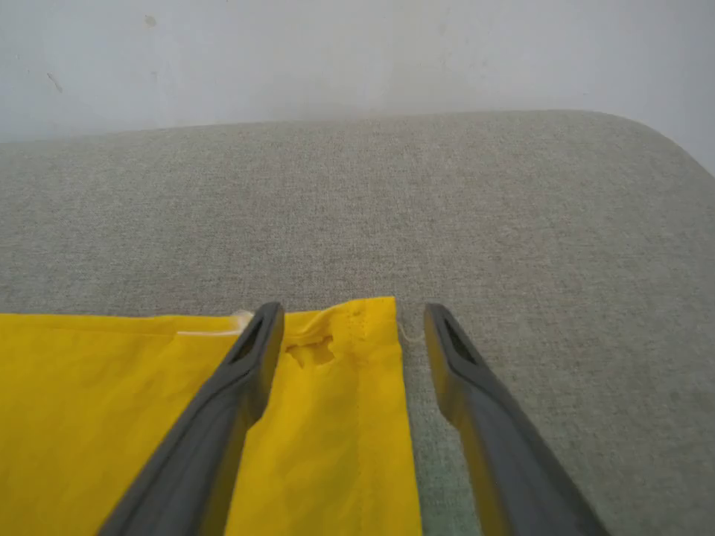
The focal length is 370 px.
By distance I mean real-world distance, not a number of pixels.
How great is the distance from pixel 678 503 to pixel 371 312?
11.8 cm

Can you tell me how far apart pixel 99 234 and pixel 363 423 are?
167mm

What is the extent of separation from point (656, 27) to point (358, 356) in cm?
44.1

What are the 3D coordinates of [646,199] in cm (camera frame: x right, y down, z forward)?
(17.2, -4.1, 21.6)

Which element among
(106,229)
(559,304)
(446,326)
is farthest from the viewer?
(106,229)

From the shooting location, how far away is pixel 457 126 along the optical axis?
0.909 ft

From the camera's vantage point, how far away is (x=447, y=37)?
1.132 feet

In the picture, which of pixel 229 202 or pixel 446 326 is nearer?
pixel 446 326

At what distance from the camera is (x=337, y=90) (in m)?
0.379

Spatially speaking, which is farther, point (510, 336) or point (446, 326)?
point (510, 336)

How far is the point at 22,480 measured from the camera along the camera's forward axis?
11.0 centimetres

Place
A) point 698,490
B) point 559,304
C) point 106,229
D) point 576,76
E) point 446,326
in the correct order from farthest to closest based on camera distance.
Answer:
point 576,76
point 106,229
point 559,304
point 698,490
point 446,326

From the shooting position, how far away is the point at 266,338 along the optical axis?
8.8 cm

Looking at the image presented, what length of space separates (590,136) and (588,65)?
16.4cm

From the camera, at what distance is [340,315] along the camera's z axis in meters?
0.143

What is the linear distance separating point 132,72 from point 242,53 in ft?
0.372

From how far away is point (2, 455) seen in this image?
0.372ft

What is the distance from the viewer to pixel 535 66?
36.8cm

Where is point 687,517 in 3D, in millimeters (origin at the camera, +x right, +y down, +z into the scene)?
(104, 79, 111)

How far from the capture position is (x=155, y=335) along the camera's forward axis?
0.464 ft

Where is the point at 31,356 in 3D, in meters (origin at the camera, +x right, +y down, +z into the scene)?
(-0.124, 0.034, 0.135)

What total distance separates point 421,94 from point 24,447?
40.3cm

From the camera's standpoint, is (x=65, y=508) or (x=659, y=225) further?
(x=659, y=225)
